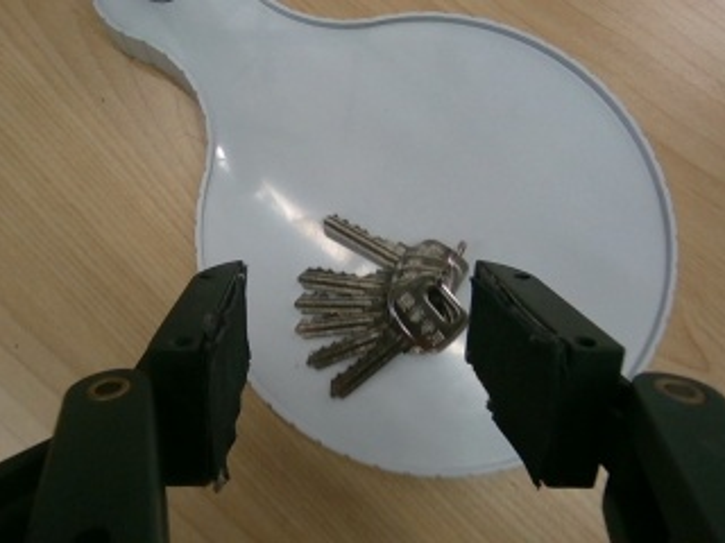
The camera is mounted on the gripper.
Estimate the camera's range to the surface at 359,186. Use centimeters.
18cm
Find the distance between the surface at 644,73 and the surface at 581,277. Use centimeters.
9cm
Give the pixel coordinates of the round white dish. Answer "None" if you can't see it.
470,136
